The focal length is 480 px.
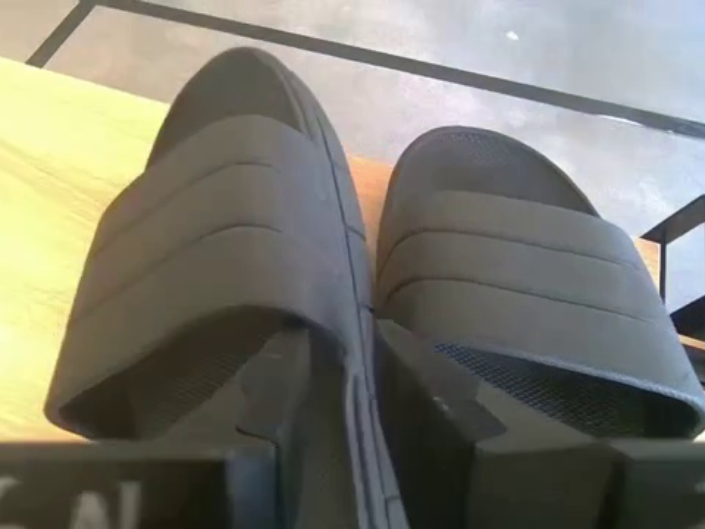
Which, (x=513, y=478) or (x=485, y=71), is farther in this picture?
(x=485, y=71)

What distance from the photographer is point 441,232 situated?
0.132m

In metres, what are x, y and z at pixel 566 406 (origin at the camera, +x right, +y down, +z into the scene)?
(0.053, 0.035, 0.123)

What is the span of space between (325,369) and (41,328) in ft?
0.466

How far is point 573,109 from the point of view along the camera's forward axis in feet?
5.453

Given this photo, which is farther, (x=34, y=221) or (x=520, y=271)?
(x=34, y=221)

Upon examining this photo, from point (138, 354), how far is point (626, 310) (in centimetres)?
12.1

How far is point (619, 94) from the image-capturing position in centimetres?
168.9

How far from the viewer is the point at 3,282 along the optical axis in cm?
18.6

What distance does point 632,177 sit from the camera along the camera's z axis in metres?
1.536

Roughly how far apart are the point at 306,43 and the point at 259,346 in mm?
1831

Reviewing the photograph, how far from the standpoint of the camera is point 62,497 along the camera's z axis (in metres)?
0.034

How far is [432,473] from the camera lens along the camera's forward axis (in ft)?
0.254

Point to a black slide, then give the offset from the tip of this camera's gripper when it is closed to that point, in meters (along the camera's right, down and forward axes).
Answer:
(225,250), offset (-0.030, -0.022, 0.001)

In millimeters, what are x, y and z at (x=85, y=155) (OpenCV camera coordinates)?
(-130, -53, 218)

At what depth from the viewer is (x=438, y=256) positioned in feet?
0.419

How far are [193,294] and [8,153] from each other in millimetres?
181

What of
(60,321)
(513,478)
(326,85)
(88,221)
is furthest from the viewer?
(326,85)
